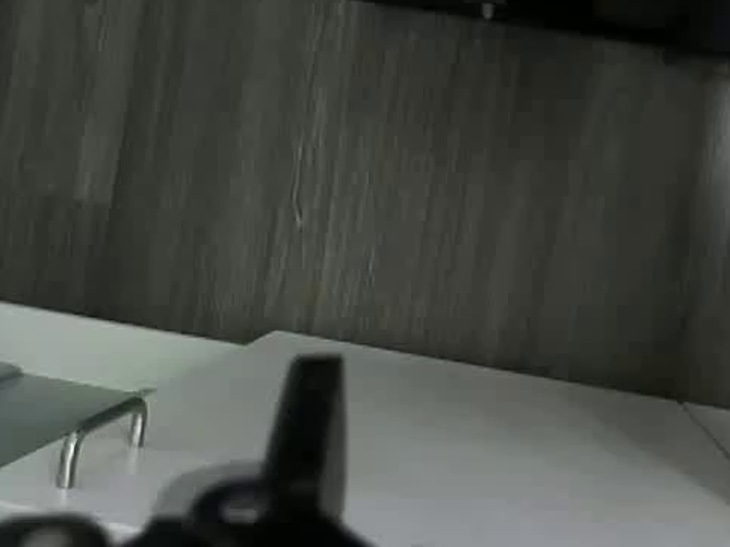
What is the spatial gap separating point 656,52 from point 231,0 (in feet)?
1.548

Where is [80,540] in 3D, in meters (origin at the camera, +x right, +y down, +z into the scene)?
(-0.028, 0.026, 0.110)

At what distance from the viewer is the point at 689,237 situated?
3.899 ft

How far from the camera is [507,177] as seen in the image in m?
1.213

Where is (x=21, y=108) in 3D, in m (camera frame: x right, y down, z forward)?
(-0.389, -0.189, 1.289)

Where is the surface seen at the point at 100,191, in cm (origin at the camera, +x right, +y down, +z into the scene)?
(-29.9, -9.4, 128.2)

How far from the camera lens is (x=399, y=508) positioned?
58.5cm

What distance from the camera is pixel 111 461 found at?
1.936 ft

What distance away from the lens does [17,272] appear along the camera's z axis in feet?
4.265

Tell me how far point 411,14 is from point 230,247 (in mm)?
329

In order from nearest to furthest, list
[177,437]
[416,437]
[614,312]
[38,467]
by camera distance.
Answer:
1. [38,467]
2. [177,437]
3. [416,437]
4. [614,312]

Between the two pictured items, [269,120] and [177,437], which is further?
[269,120]

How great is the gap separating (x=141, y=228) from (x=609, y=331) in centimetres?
53.9

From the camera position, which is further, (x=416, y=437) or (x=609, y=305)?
(x=609, y=305)

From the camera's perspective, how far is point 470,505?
24.20 inches

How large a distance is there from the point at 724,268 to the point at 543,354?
218mm

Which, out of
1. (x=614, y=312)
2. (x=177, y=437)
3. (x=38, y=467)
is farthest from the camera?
(x=614, y=312)

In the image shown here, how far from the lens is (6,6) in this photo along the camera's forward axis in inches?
50.58

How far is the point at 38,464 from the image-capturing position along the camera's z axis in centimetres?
56.5

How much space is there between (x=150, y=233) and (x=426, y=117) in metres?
0.341

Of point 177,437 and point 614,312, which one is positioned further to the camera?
point 614,312

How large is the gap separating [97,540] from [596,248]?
3.702ft

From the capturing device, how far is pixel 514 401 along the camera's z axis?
3.270ft
